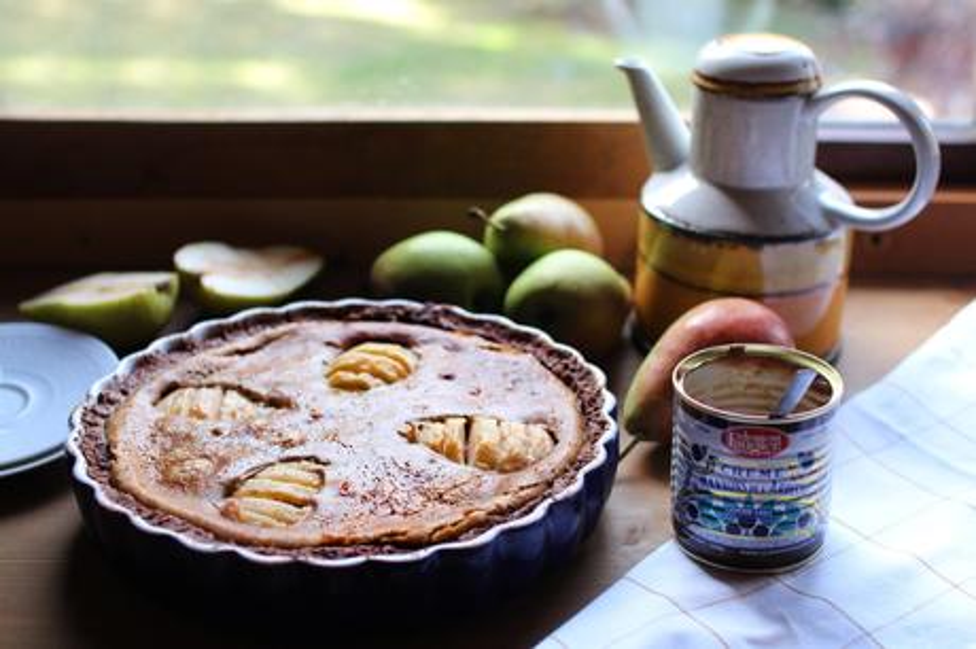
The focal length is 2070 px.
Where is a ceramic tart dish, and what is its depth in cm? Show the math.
Pixel: (344, 457)
Edges: (73, 465), (616, 448)
Size in pixels = sqrt((616 - 73)^2 + (465 - 448)^2) = 543 px
Actual size ≈ 28.2 cm
Depth = focal length * actual size / size in pixels = 2070 * 28.2 / 543 = 107.5 cm
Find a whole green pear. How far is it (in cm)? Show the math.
Pixel: (440, 272)
Edges: (374, 264), (501, 281)
Size in pixels = sqrt((501 - 374)^2 + (281 - 264)^2) = 128 px
Actual size ≈ 7.9 cm
Depth = focal length * actual size / size in pixels = 2070 * 7.9 / 128 = 127.8 cm
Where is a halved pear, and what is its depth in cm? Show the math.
Pixel: (109, 306)
Edges: (20, 308), (175, 304)
Size in pixels = sqrt((175 - 20)^2 + (308 - 304)^2) = 155 px
Actual size ≈ 9.4 cm
Depth = focal length * actual size / size in pixels = 2070 * 9.4 / 155 = 125.5 cm
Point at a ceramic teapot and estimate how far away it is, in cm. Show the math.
Pixel: (754, 187)
Edges: (737, 293), (783, 39)
Size in pixels = sqrt((783 - 737)^2 + (293 - 39)^2) = 258 px
Actual size ≈ 15.0 cm
Depth = focal length * actual size / size in pixels = 2070 * 15.0 / 258 = 120.3 cm
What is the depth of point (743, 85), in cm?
116.9
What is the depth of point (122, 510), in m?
1.012
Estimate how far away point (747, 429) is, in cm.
100.5
